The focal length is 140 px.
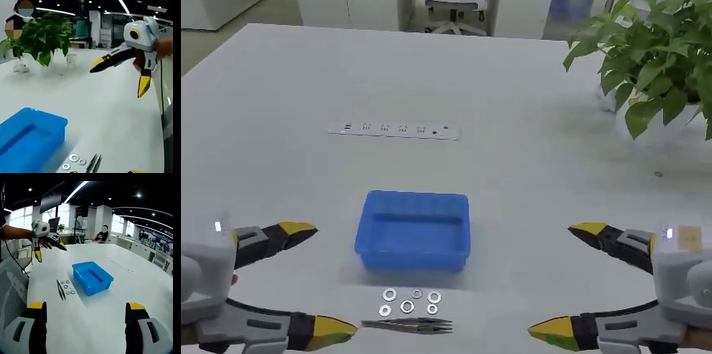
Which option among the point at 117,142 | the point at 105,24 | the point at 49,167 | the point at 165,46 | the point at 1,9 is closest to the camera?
the point at 49,167

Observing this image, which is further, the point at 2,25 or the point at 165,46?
the point at 2,25

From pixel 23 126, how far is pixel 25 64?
0.57 meters

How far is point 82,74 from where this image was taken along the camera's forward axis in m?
0.77

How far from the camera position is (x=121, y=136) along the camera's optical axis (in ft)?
1.06

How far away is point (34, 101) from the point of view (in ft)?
1.51

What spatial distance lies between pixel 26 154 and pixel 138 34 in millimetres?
361

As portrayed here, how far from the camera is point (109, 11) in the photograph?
5.42 m

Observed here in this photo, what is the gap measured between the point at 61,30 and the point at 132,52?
0.46 metres

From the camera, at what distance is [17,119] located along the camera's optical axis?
29.3 centimetres

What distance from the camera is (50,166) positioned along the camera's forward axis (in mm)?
228

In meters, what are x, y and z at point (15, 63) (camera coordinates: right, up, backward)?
(-0.581, 0.213, -1.079)

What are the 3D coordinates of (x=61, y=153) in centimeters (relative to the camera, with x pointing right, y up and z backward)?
(-4.7, -13.5, -26.2)

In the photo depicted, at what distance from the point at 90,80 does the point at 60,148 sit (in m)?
0.44

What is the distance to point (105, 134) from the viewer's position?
332mm

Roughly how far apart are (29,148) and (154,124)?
13.60 inches

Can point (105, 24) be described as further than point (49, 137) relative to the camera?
Yes

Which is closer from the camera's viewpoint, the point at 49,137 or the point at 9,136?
the point at 49,137

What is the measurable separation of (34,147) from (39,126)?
64mm

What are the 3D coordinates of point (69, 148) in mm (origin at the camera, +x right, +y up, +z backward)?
(-32, -130, -280)

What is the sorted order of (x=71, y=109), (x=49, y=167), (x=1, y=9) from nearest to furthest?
1. (x=49, y=167)
2. (x=71, y=109)
3. (x=1, y=9)

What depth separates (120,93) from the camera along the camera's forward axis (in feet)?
1.85

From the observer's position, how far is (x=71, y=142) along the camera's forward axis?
0.30 meters
